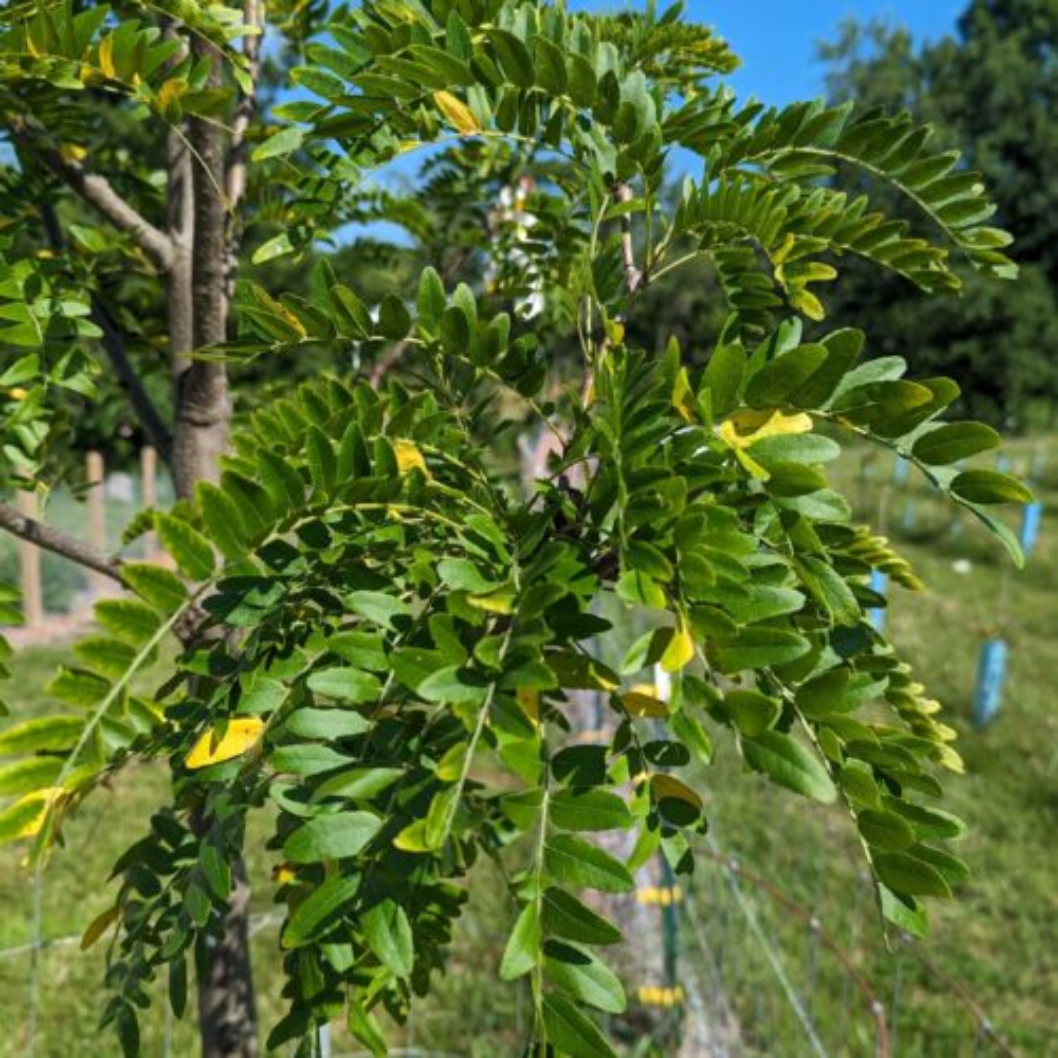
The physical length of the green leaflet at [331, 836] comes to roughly 31 mm.
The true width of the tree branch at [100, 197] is 13 mm.
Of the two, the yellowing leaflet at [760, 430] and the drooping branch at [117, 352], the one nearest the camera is the yellowing leaflet.
